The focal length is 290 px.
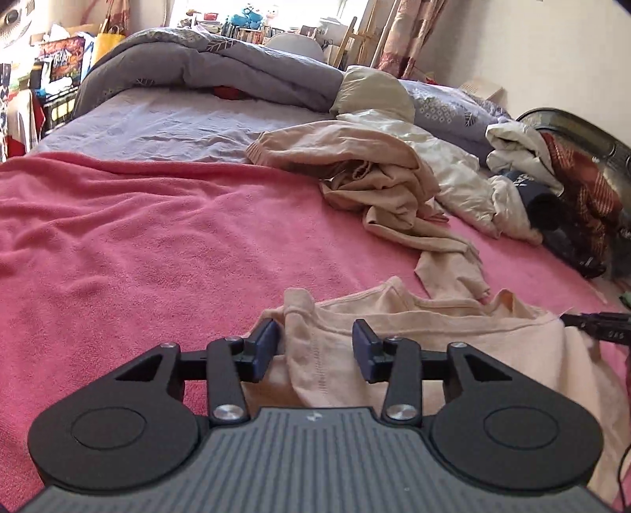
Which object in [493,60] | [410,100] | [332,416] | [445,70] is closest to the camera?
[332,416]

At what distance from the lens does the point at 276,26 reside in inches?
85.10

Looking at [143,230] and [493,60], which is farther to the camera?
[493,60]

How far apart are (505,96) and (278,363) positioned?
2192 millimetres

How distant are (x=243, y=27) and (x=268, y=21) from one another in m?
0.266

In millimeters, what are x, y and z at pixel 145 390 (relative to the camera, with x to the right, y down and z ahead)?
(-45, 35, 63)

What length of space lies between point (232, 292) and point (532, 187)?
688 mm

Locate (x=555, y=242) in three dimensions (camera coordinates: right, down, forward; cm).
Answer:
(59.6, -3.8, 55.7)

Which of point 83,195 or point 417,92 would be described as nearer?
point 83,195

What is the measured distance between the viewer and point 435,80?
198.3 centimetres

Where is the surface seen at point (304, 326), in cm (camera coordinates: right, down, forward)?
(-0.7, 3.6, 15.2)

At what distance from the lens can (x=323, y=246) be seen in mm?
263

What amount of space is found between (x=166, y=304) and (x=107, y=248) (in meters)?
0.073

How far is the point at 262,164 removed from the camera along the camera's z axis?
36.2 centimetres

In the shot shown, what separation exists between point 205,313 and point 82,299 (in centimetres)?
8.4

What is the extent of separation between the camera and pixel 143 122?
41.8cm

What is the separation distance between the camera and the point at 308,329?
6.01 inches

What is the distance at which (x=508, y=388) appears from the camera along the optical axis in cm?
6.1

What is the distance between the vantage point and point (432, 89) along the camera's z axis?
1068 mm

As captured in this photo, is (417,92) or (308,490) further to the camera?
(417,92)

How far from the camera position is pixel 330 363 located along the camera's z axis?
5.63 inches

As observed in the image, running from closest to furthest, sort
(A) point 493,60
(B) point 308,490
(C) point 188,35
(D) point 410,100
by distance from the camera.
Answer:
(B) point 308,490 < (C) point 188,35 < (D) point 410,100 < (A) point 493,60

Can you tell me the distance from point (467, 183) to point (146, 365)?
57.6 cm
